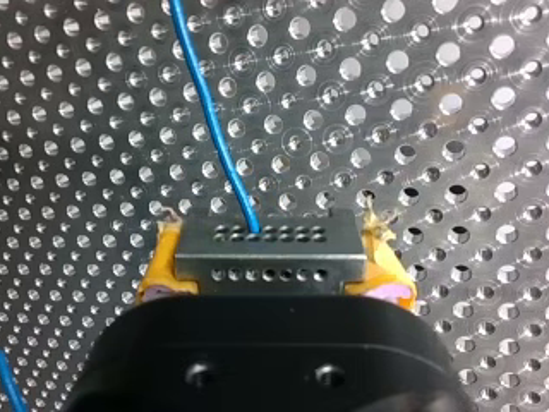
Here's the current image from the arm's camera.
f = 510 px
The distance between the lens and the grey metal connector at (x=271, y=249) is 118 mm.
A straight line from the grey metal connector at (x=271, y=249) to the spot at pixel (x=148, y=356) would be 47 mm long.
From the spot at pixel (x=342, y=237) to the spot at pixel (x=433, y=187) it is 127 mm.
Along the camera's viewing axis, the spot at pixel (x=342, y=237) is 122 mm out.
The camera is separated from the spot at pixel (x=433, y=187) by 234 mm.
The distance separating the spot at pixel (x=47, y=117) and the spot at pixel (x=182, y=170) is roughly 87 mm.
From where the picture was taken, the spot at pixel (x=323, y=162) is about 248 mm away.
